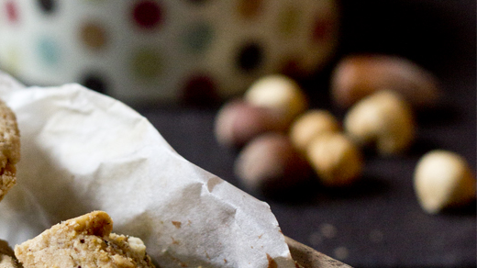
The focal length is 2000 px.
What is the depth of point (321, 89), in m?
0.55
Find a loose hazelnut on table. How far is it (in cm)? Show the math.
Pixel: (380, 77)
Opposite edges: (331, 76), (438, 85)
Size in pixels = √((438 − 331)² + (85 − 76)²) = 107 px
True size ≈ 2.9 cm
Distance from the camera = focal length × true size ÷ size in pixels = 2000 × 2.9 ÷ 107 = 54.2 cm
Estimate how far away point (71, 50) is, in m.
0.53
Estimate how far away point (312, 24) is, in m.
0.54
